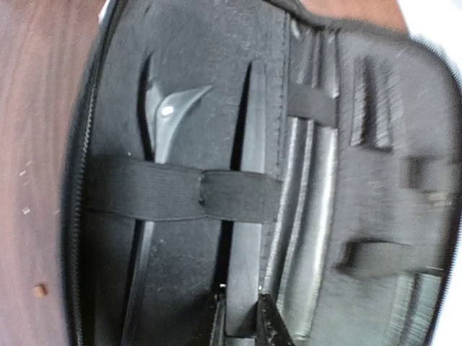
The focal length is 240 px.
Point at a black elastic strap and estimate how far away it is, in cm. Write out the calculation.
Pixel: (140, 190)
Opposite edges: (179, 220), (185, 168)
Span in pixels = sqrt((185 - 179)^2 + (220 - 168)^2) = 52 px
True span: about 2.0 cm
Distance = focal length * true span / span in pixels = 240 * 2.0 / 52 = 9.2 cm
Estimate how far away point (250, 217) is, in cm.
9.3
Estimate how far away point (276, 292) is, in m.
0.107
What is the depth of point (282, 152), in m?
0.107
